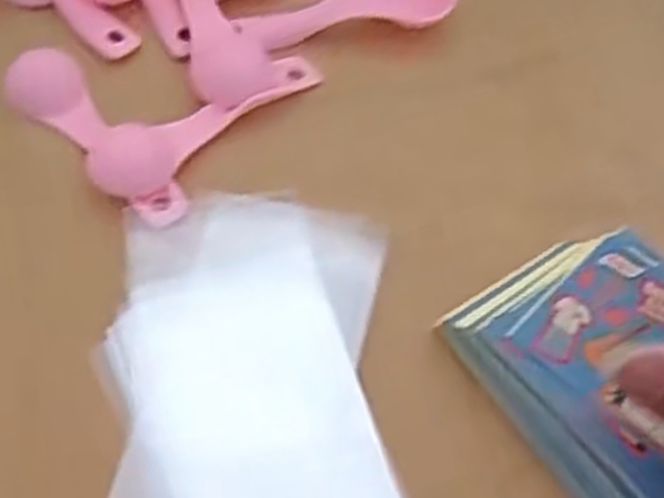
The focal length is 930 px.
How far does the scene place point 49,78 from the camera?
40.7 cm

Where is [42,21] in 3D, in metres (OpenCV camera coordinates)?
(-0.136, -0.108, 0.423)

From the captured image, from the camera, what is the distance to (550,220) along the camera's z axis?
0.390m

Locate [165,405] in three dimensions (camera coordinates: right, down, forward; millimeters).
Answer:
(-60, 56, 329)

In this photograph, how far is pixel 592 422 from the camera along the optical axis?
1.065 ft

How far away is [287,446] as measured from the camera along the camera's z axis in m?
0.327

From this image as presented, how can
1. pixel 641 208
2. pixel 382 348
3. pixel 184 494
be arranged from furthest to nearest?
1. pixel 641 208
2. pixel 382 348
3. pixel 184 494

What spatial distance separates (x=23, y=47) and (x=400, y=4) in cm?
17.6

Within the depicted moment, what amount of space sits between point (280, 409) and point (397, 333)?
2.12 inches

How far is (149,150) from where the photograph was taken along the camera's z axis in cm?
38.6

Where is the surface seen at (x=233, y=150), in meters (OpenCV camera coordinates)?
(-0.042, -0.042, 0.391)

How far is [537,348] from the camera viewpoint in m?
0.335

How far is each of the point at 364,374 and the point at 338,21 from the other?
17.4 centimetres

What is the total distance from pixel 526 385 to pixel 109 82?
222 mm

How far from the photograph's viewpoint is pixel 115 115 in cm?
40.0

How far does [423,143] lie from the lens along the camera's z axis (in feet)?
1.317

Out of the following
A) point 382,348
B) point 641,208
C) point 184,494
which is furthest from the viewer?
point 641,208

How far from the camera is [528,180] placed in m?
0.399

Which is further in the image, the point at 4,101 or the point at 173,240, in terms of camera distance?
the point at 4,101

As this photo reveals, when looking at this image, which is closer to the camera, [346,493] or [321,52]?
[346,493]

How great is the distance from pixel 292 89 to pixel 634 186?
0.491 ft

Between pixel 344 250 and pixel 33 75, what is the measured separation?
0.166 m

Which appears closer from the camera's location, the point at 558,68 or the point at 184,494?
the point at 184,494
